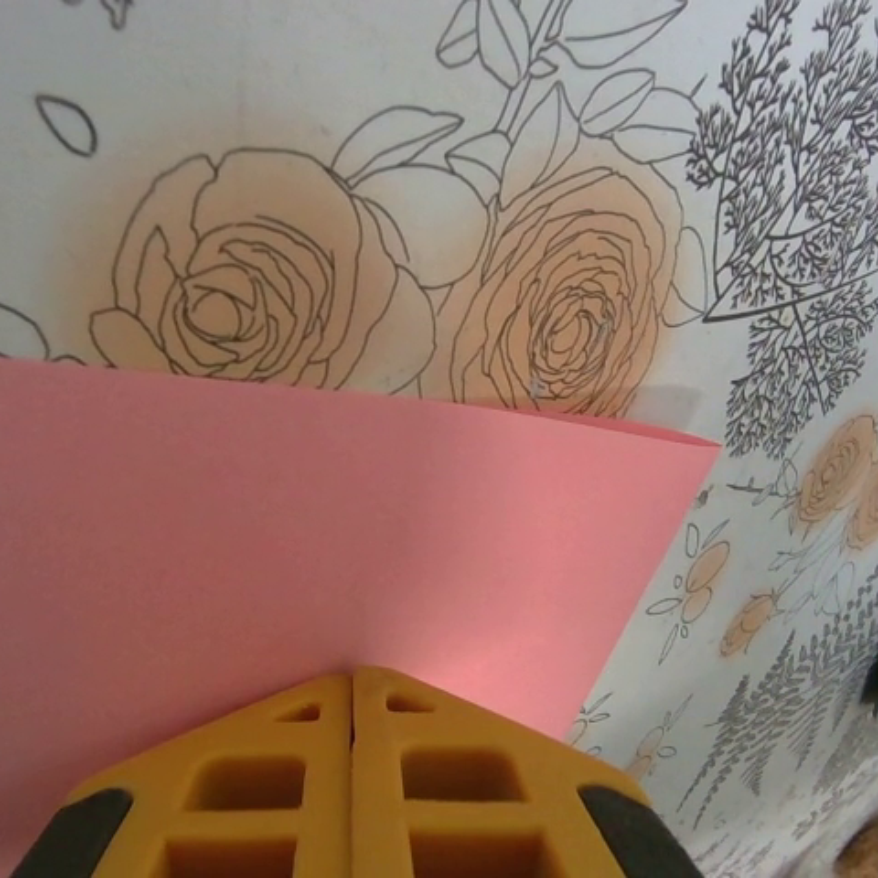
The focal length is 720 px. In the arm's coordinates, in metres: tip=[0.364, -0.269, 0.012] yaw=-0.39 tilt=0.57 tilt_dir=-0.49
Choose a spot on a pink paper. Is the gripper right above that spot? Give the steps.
Pink paper: pixel (189, 547)
Where the gripper would land: (345, 699)
Error right in the picture ≈ -0.018 m
Error up in the picture ≈ 0.033 m
Picture right, in the arm's axes = (cos(yaw), sin(yaw)) = (cos(-0.39), sin(-0.39)) = (0.925, -0.380)
Picture up, in the arm's axes = (-sin(yaw), cos(yaw)) = (0.380, 0.925)
Move = error right × picture right + error up × picture up = -0.018 × (0.925, -0.380) + 0.033 × (0.380, 0.925) = (-0.004, 0.037) m
Goal = tip + move = (0.364, -0.269) + (-0.004, 0.037) = (0.360, -0.232) m
Distance to move = √((-0.004)² + 0.037²) = 0.037 m
Lined up (within 0.02 m)? 0.037 ≥ 0.02, so no
